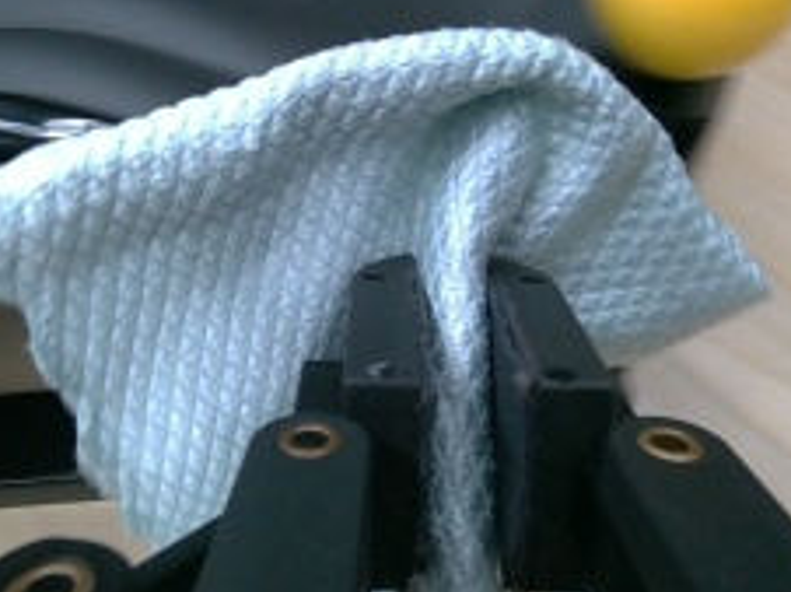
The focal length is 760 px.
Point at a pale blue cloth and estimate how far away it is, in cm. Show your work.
Location: (330, 264)
Edge pixels: (152, 544), (491, 29)
Apparent size = √((491 − 152)² + (544 − 29)²) = 617 px
Physical size ≈ 8.0 cm
Distance from the camera = focal length × physical size ÷ apparent size = 760 × 8.0 ÷ 617 = 9.9 cm
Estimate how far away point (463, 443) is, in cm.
8.4
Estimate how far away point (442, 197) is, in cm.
9.7
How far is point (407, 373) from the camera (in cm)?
7.5
